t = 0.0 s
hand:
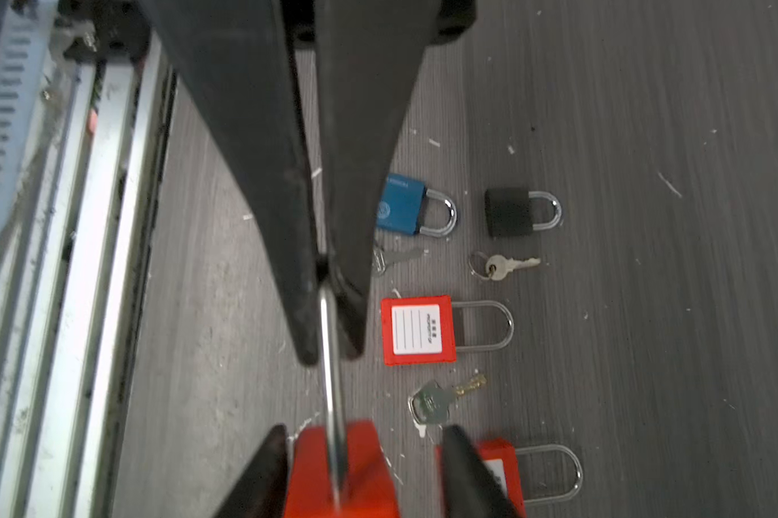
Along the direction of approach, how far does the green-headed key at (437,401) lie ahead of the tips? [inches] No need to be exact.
Approximately 4in.
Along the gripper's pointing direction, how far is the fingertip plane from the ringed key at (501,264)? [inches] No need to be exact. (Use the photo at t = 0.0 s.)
Approximately 6in.
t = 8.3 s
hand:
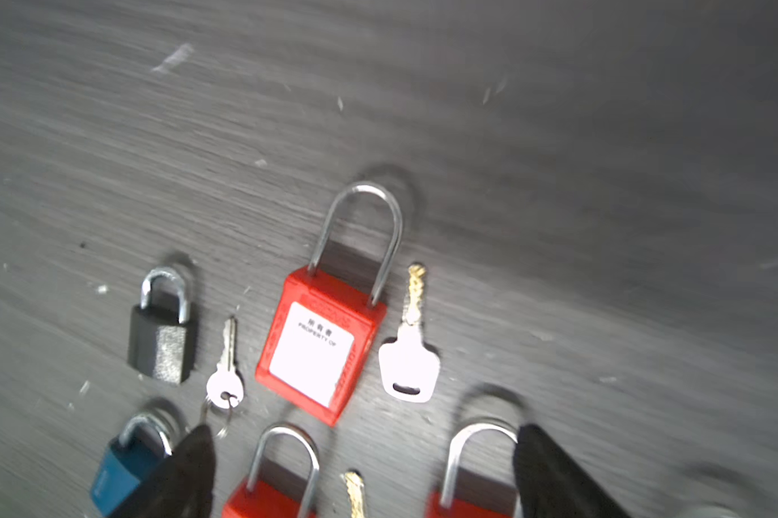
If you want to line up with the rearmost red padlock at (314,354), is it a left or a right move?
Left, I think.
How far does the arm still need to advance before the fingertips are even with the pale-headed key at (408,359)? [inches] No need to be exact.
It's 2in.
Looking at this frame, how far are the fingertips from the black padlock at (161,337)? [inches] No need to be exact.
5in from the fingertips.
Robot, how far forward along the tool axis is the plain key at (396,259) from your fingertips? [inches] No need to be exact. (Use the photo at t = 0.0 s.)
Around 7in to go.
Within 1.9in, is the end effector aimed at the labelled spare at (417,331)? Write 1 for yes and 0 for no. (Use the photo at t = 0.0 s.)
0
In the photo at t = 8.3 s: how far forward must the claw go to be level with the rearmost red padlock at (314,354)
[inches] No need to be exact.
2in along the approach axis.
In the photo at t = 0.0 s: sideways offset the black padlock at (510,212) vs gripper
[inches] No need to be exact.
4in to the right, approximately.
